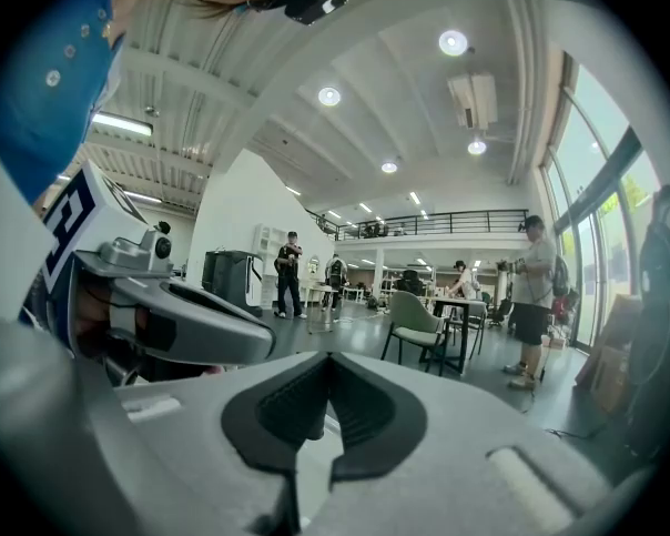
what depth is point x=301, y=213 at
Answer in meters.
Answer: 4.607 m.
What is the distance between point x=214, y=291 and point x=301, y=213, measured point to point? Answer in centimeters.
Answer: I get 321.4 cm.
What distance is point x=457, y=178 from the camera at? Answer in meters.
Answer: The depth is 4.693 m.
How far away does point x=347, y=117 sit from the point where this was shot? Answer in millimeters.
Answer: Maybe 3799 mm.
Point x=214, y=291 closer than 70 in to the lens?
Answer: no
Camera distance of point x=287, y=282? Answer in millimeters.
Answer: Roughly 3157 mm from the viewpoint.
